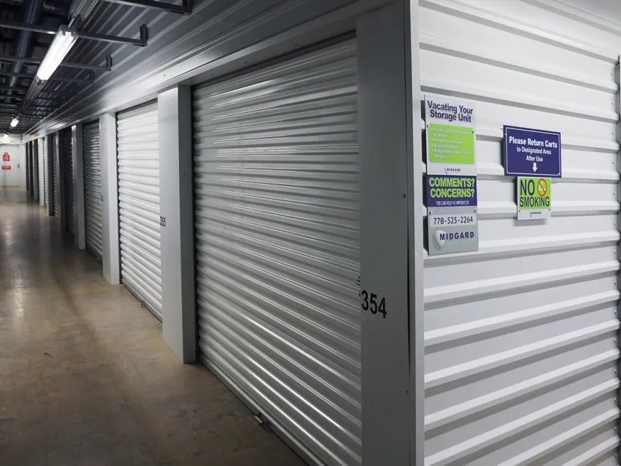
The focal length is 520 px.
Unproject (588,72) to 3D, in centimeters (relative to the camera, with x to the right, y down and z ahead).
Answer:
(165, -96, 317)

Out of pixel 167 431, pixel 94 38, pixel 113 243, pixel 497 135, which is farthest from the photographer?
pixel 113 243

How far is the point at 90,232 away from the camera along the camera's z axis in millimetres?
10590

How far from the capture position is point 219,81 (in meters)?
4.29

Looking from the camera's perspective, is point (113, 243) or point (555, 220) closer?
point (555, 220)

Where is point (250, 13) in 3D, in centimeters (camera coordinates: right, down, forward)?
(-38, -140, 331)

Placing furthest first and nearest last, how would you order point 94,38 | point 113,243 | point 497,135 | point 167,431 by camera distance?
1. point 113,243
2. point 94,38
3. point 167,431
4. point 497,135

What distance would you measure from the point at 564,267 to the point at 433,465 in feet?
4.59

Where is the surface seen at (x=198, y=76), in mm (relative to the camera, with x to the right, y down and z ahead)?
(-929, -1293, 4272)

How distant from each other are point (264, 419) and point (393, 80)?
8.50 feet

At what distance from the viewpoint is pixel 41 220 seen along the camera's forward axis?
15693 mm

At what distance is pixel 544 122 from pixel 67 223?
13.5m

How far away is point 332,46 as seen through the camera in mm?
2937

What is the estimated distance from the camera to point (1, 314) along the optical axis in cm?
635

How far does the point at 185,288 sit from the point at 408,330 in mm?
3008

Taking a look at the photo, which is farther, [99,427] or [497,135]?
[99,427]

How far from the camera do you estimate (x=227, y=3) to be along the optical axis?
3613 mm

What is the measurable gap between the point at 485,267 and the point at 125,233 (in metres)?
6.13

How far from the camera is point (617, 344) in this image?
3.40 metres

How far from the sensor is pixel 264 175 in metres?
3.73

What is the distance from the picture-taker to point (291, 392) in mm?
3496

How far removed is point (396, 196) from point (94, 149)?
343 inches

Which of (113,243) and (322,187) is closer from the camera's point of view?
(322,187)
